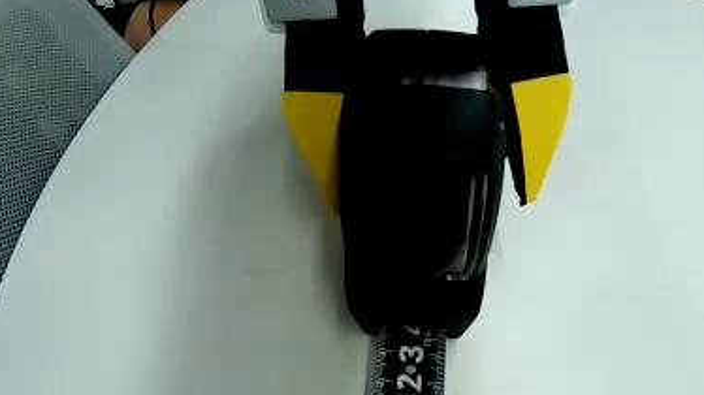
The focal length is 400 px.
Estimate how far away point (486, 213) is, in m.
0.097
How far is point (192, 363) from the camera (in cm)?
13.5
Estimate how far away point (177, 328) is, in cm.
14.3
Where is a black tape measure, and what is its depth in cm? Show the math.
Position in the image: (407, 362)
Edges: (369, 387), (443, 387)
Size in pixels = 443 - 369 = 74 px
Physical size: about 2.3 cm
Distance = focal length * physical size / size in pixels = 400 * 2.3 / 74 = 12.4 cm
